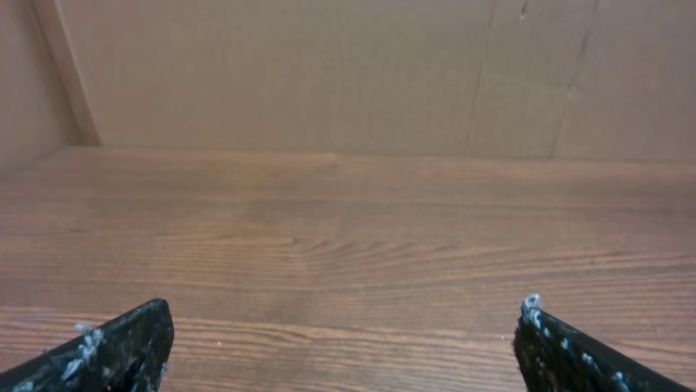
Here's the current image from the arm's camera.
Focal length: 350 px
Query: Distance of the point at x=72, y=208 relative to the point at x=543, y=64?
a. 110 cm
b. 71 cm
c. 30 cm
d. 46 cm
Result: b.
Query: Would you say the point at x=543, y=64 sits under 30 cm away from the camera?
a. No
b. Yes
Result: a.
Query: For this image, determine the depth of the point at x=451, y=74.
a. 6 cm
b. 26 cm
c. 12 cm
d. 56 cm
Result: d.
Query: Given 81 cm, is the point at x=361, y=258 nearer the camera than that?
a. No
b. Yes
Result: b.
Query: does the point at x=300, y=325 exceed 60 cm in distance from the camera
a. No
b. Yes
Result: a.
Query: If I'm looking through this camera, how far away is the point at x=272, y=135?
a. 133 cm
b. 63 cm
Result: b.
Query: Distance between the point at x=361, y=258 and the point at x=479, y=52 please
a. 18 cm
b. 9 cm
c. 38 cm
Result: c.
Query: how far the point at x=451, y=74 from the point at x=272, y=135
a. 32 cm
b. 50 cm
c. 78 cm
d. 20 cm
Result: a.
